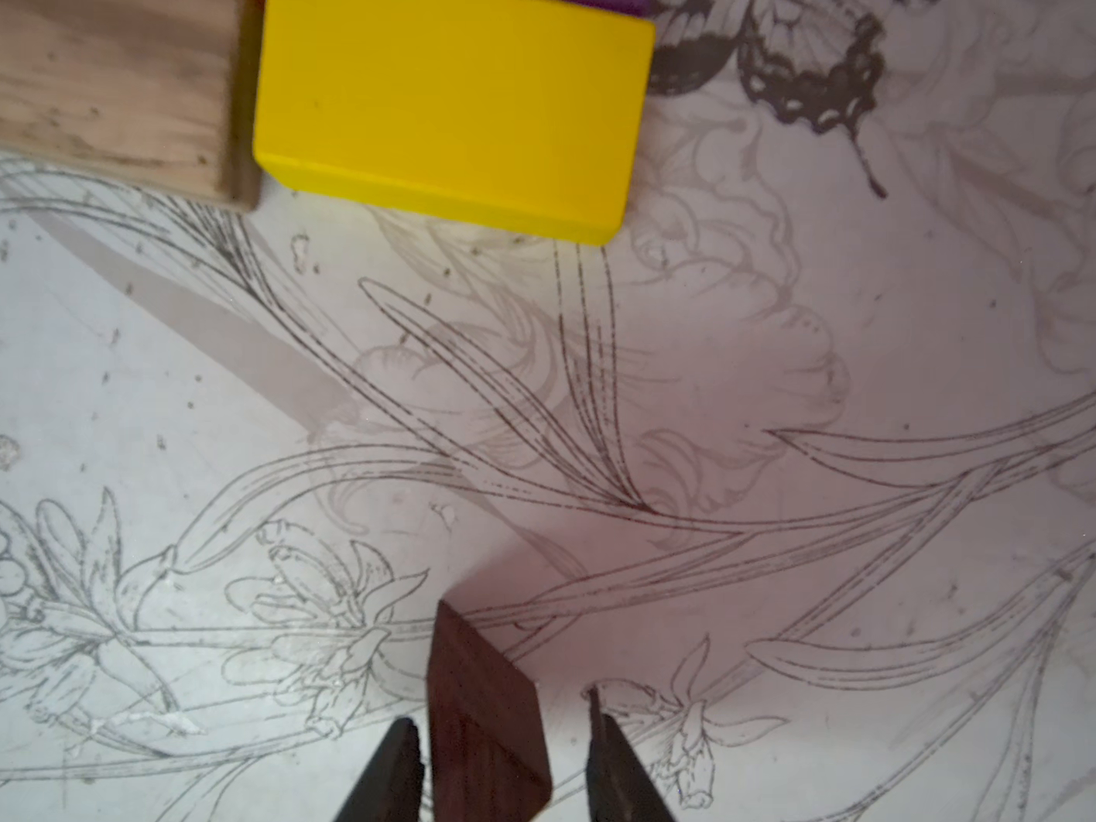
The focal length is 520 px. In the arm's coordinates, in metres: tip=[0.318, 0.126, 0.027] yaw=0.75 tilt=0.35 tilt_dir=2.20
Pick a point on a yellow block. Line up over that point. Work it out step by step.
Yellow block: at (455, 107)
Where the gripper would land: (505, 750)
Error right in the picture ≈ -0.009 m
Error up in the picture ≈ 0.102 m
Picture right, in the arm's axes = (cos(yaw), sin(yaw)) = (cos(0.75), sin(0.75)) = (0.732, 0.682)
Picture up, in the arm's axes = (-sin(yaw), cos(yaw)) = (-0.682, 0.732)
Move = error right * picture right + error up * picture up = -0.009 * (0.732, 0.682) + 0.102 * (-0.682, 0.732) = (-0.076, 0.069) m
Target = tip + move = (0.318, 0.126) + (-0.076, 0.069) = (0.242, 0.195) m
Distance to move = sqrt((-0.076)^2 + 0.069^2) = 0.103 m
Lined up to begin with (within 0.02 m)? 0.103 >= 0.02, so no
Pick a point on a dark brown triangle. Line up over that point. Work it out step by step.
Dark brown triangle: at (491, 768)
Where the gripper would land: (505, 750)
Error right in the picture ≈ -0.003 m
Error up in the picture ≈ 0.003 m
Picture right, in the arm's axes = (cos(yaw), sin(yaw)) = (cos(0.75), sin(0.75)) = (0.732, 0.682)
Picture up, in the arm's axes = (-sin(yaw), cos(yaw)) = (-0.682, 0.732)
Move = error right * picture right + error up * picture up = -0.003 * (0.732, 0.682) + 0.003 * (-0.682, 0.732) = (-0.004, 0.000) m
Target = tip + move = (0.318, 0.126) + (-0.004, 0.000) = (0.314, 0.126) m
Distance to move = sqrt((-0.004)^2 + 0.000^2) = 0.004 m
Lined up to begin with (within 0.02 m)? 0.004 < 0.02, so yes
